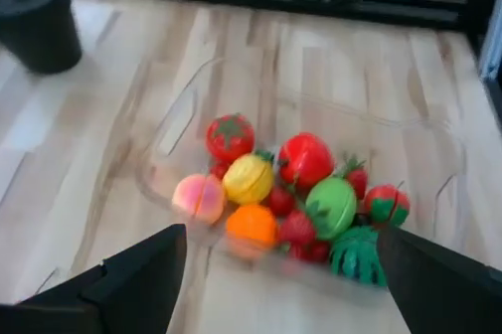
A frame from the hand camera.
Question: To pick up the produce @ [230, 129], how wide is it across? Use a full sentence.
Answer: A grasp on the produce @ [230, 129] requires a jaw opening of about 5.4 cm.

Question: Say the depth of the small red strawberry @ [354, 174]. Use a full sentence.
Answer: The camera is separated from the small red strawberry @ [354, 174] by 34.7 cm.

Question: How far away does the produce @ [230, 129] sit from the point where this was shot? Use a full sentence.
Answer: The produce @ [230, 129] lies at roughly 34.4 cm from the camera.

